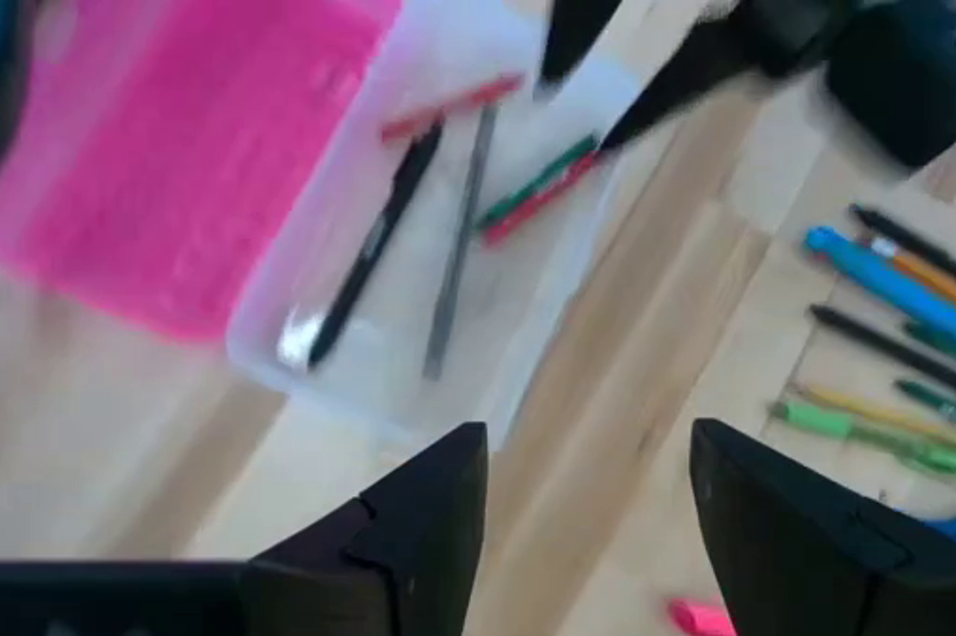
Q: Does the end effector need a leftward or rightward shift to align with the pink lid at (177, 153)?
A: left
Q: Forward gap along the approach axis between gripper tips and the pink lid at (177, 153) in centimeters? Roughly is fine. Just the number.
A: 23
Q: Looking at the wrist camera feed, what's the up/down separation between the pink lid at (177, 153) and the gripper's pointing line in centimeters? Roughly is fine.
A: 4 up
